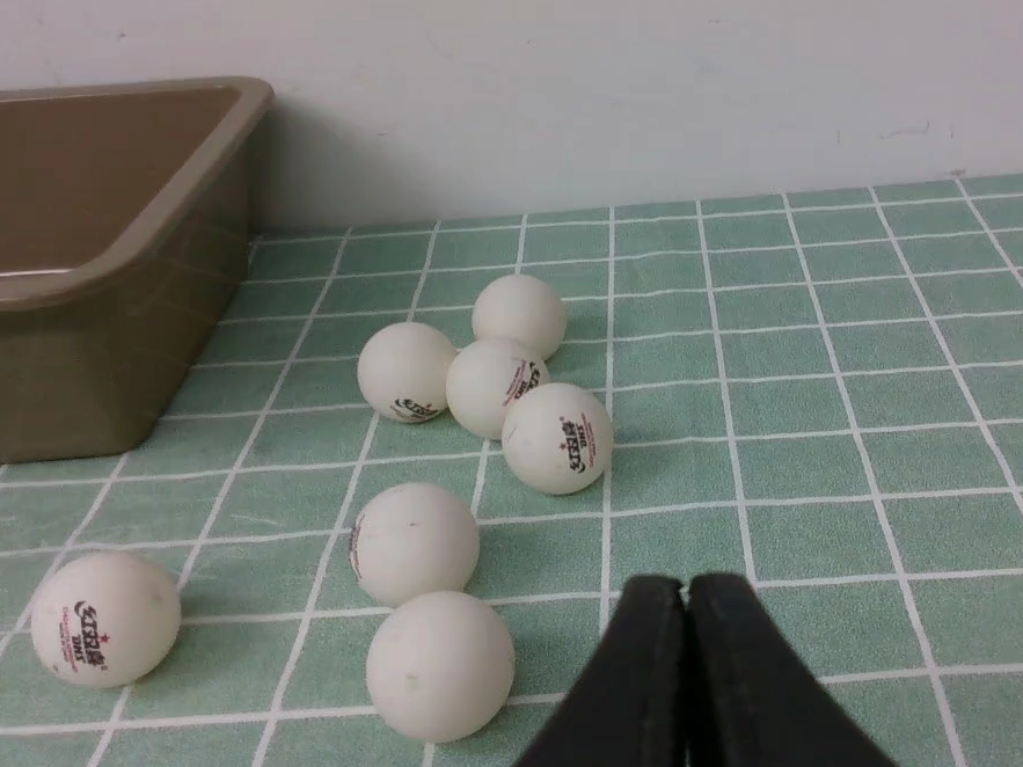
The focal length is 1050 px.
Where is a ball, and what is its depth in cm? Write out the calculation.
Position in the image: (556, 438)
Edges: (557, 382), (557, 494)
Size in the image = 494 - 382 = 112 px
Physical size ≈ 3.9 cm
Distance = focal length × physical size / size in the image = 1050 × 3.9 / 112 = 36.6 cm
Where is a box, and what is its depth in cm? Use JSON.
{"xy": [28, 373], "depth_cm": 38.8}
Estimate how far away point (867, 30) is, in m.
0.537
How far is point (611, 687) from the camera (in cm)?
9.0
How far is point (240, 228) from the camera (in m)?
0.524
